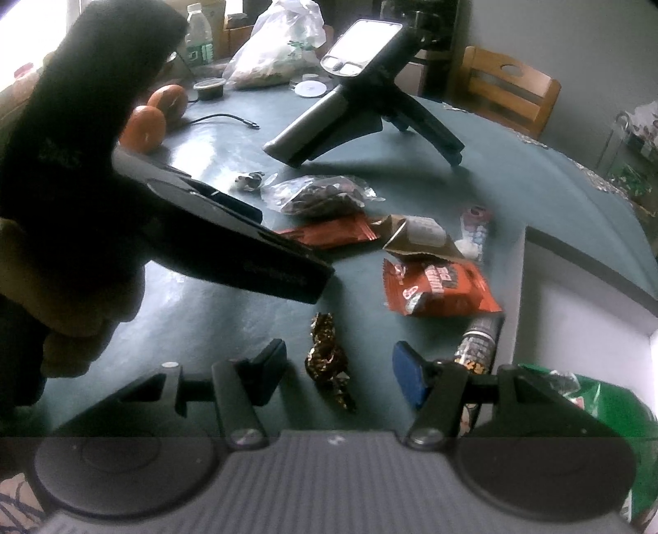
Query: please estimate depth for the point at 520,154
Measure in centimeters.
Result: Roughly 40.0 centimeters.
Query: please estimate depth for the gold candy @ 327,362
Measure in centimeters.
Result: Roughly 15.3 centimeters.
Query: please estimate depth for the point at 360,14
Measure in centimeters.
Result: Roughly 109.7 centimeters.
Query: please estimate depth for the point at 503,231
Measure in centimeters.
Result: Roughly 25.8 centimeters.
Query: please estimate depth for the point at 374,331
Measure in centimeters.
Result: Roughly 18.1 centimeters.
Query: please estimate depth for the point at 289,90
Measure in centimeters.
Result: Roughly 53.6 centimeters.
